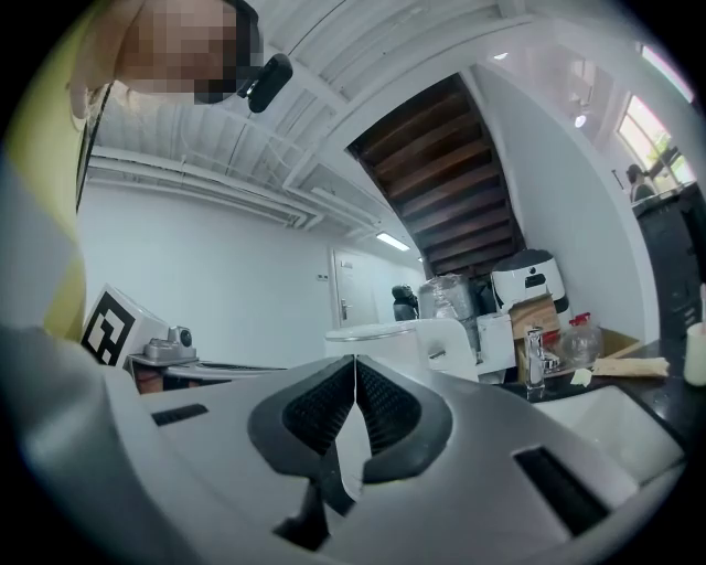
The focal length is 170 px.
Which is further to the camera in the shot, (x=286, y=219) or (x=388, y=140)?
(x=286, y=219)

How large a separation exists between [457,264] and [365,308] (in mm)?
1829

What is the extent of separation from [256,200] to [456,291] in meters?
2.480

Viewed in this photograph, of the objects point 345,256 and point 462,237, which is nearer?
point 462,237

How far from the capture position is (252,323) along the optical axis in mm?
1792

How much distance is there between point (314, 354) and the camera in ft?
7.419

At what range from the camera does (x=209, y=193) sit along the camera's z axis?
4.971 ft

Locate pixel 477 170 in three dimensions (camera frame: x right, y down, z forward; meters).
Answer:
(1.282, -1.145, 1.343)

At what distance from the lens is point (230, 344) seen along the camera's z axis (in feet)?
5.124

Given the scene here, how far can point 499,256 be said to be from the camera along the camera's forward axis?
1857 millimetres

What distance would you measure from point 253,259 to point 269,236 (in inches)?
17.18

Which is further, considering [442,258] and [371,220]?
[371,220]

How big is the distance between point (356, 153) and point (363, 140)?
178 mm

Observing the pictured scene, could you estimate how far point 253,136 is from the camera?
4.117ft

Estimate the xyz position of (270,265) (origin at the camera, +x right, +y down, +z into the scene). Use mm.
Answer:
(-1158, -184, 2131)

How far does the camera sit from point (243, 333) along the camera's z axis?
5.560 feet

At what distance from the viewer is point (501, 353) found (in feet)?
2.609
